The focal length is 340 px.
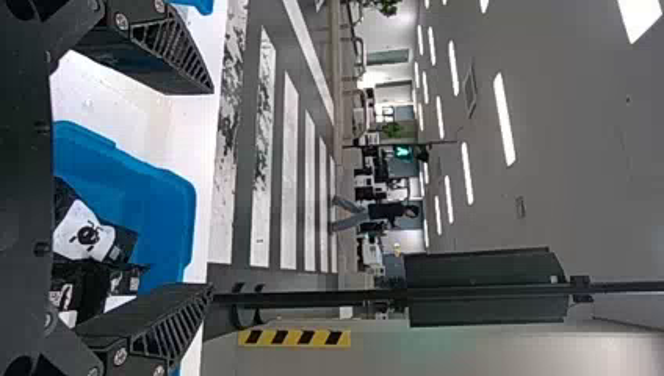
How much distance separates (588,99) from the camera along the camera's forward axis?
8.770 ft

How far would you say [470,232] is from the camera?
260.39 inches

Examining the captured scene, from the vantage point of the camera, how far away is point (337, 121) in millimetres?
7244

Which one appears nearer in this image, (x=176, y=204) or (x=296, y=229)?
(x=176, y=204)

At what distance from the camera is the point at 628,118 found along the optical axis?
224.1 centimetres

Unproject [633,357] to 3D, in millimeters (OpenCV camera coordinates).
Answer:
(1737, 1008, 1987)

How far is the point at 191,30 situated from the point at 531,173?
157.04 inches

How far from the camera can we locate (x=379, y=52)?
330.51 inches

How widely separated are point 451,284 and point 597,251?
1.863m

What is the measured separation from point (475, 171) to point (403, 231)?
5.163m

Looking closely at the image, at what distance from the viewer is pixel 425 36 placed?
792.3 cm

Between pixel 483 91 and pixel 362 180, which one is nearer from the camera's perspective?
pixel 483 91

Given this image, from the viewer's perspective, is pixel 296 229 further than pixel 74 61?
Yes

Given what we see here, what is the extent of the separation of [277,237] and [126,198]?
2921 mm

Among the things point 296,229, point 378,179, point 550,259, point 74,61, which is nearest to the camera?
point 74,61

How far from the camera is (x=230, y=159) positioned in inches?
96.48

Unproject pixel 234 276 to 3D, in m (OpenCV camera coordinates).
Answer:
(-0.730, 0.638, 2.401)

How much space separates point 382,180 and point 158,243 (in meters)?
9.422

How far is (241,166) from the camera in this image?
264.5cm

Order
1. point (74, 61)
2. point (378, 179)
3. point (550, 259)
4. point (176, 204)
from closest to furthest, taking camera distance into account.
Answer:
point (74, 61) → point (176, 204) → point (550, 259) → point (378, 179)

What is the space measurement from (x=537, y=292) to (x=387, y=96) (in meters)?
7.582

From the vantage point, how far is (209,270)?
2.080 meters

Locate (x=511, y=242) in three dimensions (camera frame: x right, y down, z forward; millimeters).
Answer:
(2330, 746, 4535)
